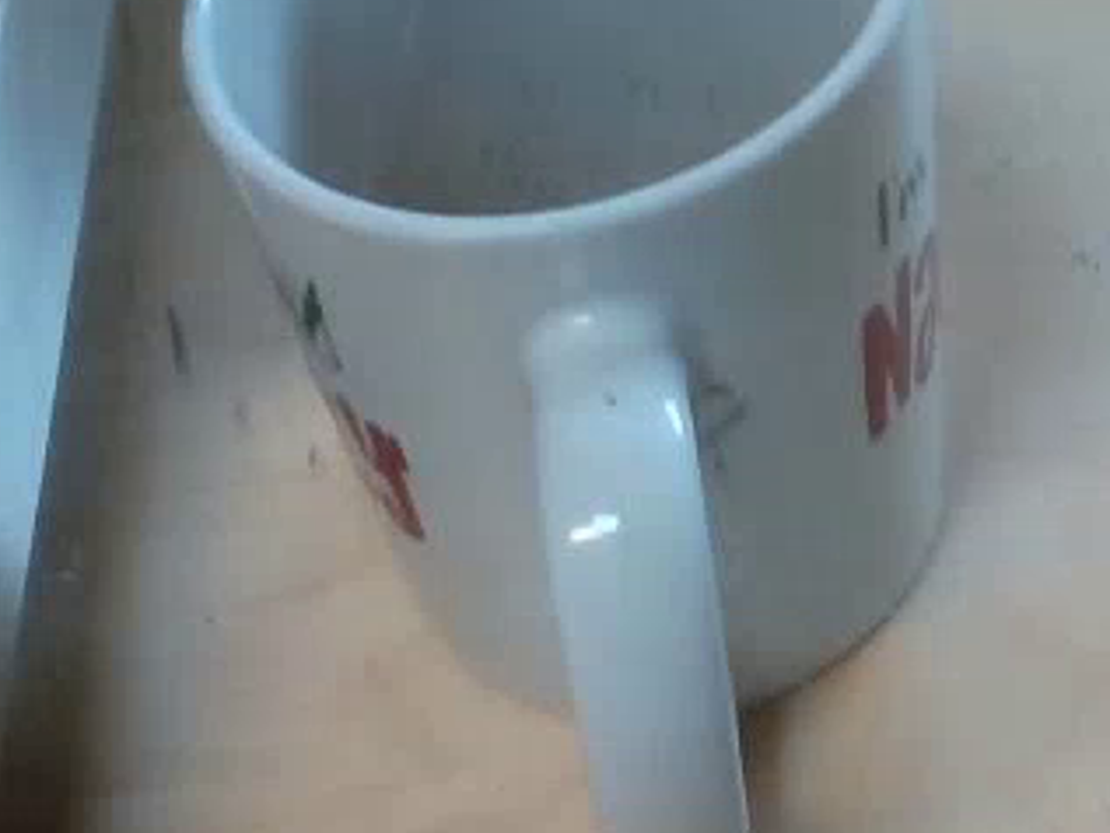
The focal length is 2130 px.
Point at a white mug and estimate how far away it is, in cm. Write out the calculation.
Pixel: (565, 54)
Edge pixels: (306, 348), (932, 324)
Apparent size = √((932 - 306)² + (348 - 324)²) = 626 px
Actual size ≈ 7.6 cm
Depth = focal length × actual size / apparent size = 2130 × 7.6 / 626 = 25.9 cm
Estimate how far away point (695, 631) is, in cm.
21.8
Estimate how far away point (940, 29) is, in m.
0.358
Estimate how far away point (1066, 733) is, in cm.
28.1
